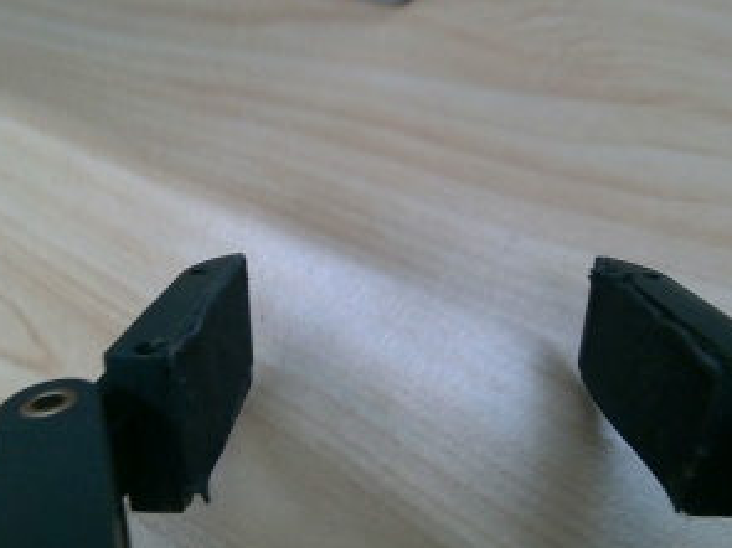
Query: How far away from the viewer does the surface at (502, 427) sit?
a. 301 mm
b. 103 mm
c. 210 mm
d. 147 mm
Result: b.
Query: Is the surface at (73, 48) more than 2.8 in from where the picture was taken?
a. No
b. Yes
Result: b.
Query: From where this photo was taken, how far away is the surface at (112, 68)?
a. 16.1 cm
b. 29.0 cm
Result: a.
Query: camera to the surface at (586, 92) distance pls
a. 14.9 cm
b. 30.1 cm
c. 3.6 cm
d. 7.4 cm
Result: a.
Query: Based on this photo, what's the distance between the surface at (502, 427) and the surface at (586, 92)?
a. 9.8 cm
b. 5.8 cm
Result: a.
